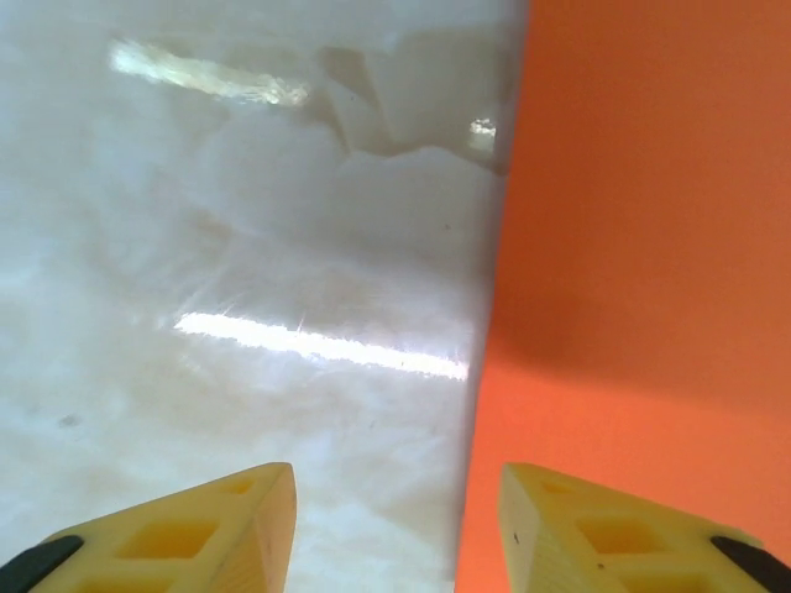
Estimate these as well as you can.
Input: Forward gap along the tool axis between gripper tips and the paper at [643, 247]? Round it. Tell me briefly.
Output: Around 4 centimeters forward.
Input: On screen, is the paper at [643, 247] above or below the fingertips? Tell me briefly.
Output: The paper at [643, 247] appears above the fingertips in the picture.
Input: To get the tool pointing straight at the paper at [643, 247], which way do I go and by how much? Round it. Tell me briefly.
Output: The move is 6 centimeters right and 3 centimeters up.
